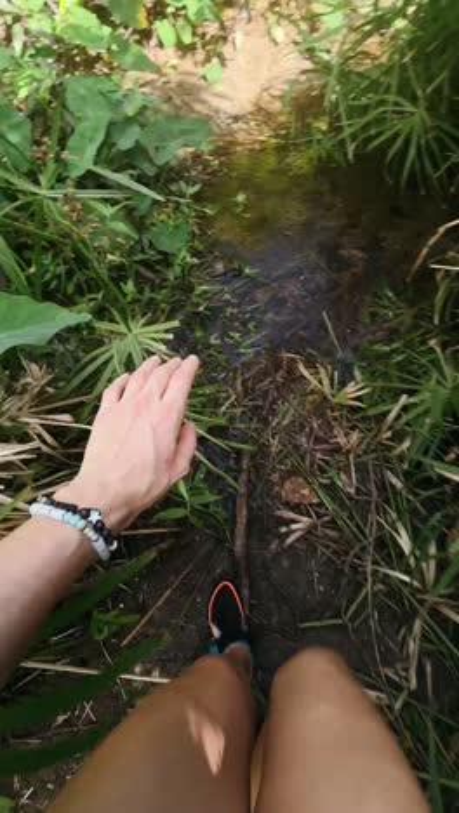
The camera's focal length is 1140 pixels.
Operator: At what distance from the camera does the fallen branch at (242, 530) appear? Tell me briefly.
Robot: The fallen branch at (242, 530) lies at roughly 2.55 metres from the camera.
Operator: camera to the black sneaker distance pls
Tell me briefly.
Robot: Relative to the camera, the black sneaker sits at a depth of 2.45 metres.
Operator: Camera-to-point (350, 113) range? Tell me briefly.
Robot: Measured from the camera, point (350, 113) is 2.83 metres away.
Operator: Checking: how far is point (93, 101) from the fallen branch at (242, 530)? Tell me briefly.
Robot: The fallen branch at (242, 530) lies at a distance from point (93, 101) of about 1.10 metres.
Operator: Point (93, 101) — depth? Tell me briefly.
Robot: From the lens, point (93, 101) is about 2.77 metres away.
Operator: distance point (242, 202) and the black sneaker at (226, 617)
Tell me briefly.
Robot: Measured point to point, point (242, 202) and the black sneaker at (226, 617) are 1.10 metres apart.
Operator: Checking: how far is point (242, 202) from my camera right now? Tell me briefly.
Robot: Point (242, 202) sits 2.95 metres from the camera.
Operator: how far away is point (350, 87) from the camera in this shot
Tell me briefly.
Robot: Seen from the camera, point (350, 87) lies at a depth of 2.79 metres.
